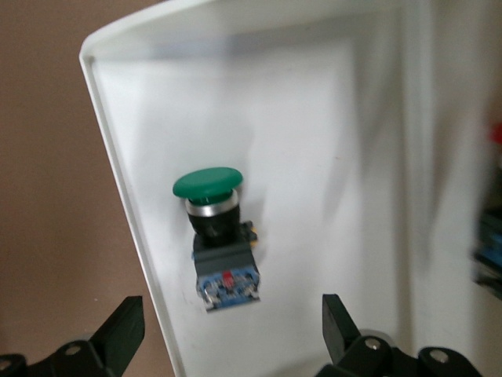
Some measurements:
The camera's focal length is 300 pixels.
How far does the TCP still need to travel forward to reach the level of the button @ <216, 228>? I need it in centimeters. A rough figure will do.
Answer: 3
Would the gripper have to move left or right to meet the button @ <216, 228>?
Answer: left
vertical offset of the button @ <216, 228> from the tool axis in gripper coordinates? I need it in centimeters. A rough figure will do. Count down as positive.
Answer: -3
